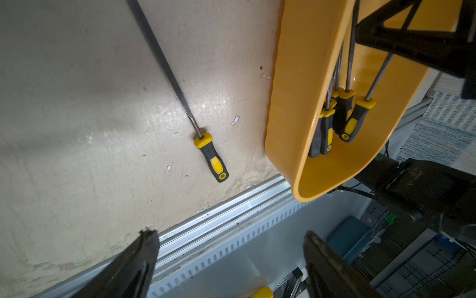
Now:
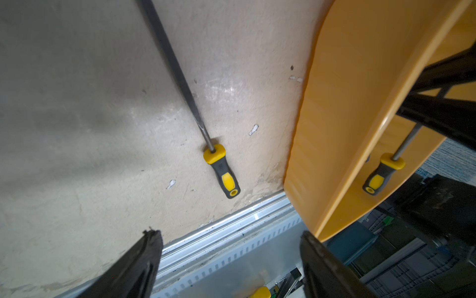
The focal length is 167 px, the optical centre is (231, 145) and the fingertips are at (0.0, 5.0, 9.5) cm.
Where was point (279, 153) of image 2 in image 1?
[260, 142]
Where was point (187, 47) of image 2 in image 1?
[176, 55]
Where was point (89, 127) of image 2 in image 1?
[103, 117]
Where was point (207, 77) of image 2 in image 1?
[193, 77]
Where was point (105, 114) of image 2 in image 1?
[115, 107]
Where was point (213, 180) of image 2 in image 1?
[204, 166]
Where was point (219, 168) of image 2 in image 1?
[208, 152]
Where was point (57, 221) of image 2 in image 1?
[75, 199]
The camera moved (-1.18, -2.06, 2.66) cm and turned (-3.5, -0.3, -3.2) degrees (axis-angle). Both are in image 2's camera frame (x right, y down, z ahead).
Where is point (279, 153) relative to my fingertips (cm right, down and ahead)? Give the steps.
Match in image 1: (260, 142)
Lens distortion: small, but non-square pixels can throw off triangulation
Depth by eye ~ 17.0 cm
Right of the camera = (x - centre x) * depth / focal length = (279 - 231) * 17.0 / 167 = 4.9 cm
Down from the camera = (y - centre y) * depth / focal length = (153 - 145) * 17.0 / 167 = 0.8 cm
Offset = (right, down, depth) - fingertips = (4.9, 0.8, 17.0) - (0.0, 5.0, 9.5) = (4.9, -4.2, 7.5) cm
If I closed now, would that point be between the fingertips? no
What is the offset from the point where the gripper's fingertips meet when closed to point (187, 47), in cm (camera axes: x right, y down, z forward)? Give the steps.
Match in image 1: (176, 55)
Lens distortion: small
Without the rotation = (176, 55) rotated by (3.5, 0.3, 3.2) degrees = (181, 38)
Shift in y = 38 - 47 = -9 px, too small to triangulate
Depth by eye ~ 8.5 cm
Right of the camera ~ -2.2 cm
Down from the camera ~ -4.7 cm
Offset = (right, down, depth) - fingertips = (-2.2, -4.7, 8.5) - (0.0, 5.0, 9.5) = (-2.2, -9.7, -1.0) cm
If I closed now, would that point be between the fingertips? no
